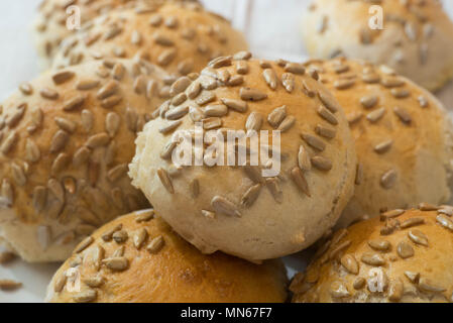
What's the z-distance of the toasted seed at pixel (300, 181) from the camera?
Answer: About 0.272 m.
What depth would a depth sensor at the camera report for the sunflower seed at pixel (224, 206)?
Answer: About 0.268 m.
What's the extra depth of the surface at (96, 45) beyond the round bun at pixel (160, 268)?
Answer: About 0.095 m.
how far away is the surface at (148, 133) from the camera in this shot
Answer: About 0.292 m.
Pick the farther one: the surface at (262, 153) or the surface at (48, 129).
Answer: The surface at (48, 129).
